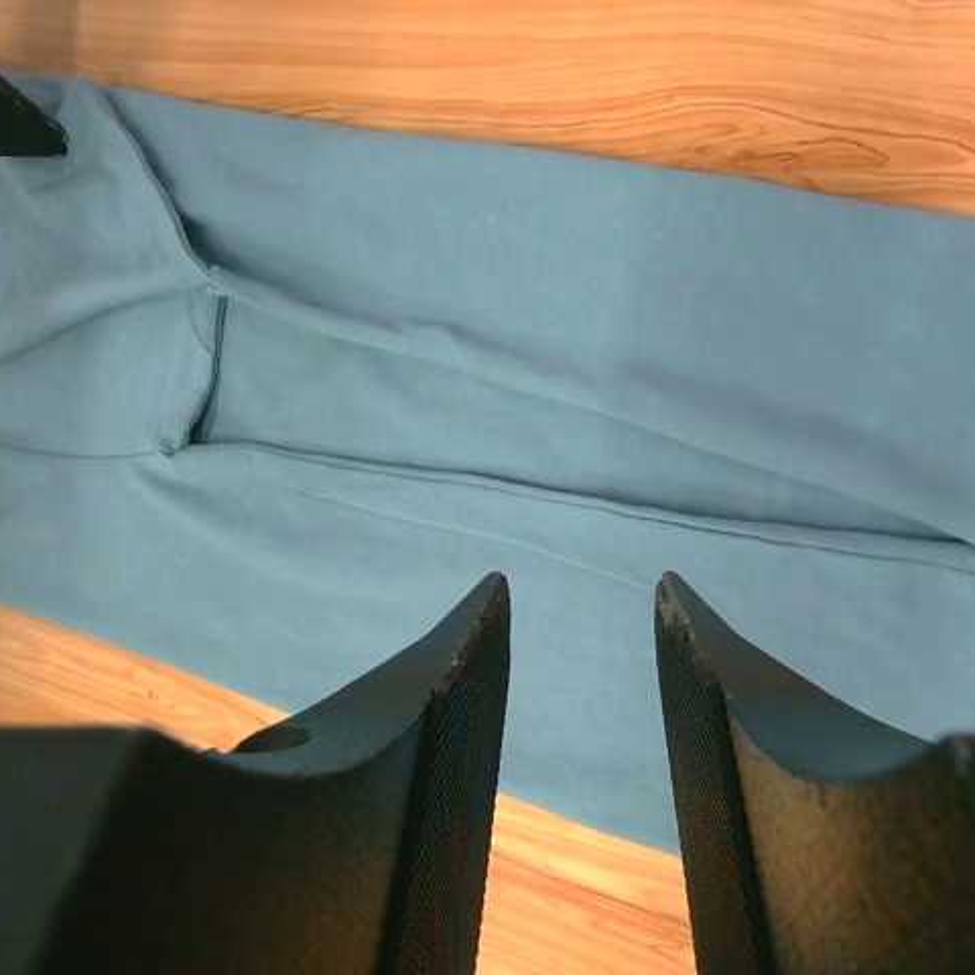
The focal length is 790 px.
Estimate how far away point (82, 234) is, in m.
0.39
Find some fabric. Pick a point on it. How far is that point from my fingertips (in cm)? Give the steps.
Where the fingertips would meet: at (582, 591), depth ≈ 14.9 cm
Fabric: at (293, 376), depth ≈ 36.1 cm
Ahead = object depth - fingertip depth = 36.1 - 14.9 = 21.2 cm
Right of the fingertips ≈ -13.5 cm
Down from the fingertips ≈ -7.0 cm
Distance = √(ahead² + right² + down²) = √(21.2² + (-13.5)² + (-7.0)²) = 26.1 cm
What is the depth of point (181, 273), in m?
0.36
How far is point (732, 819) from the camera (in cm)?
7.0
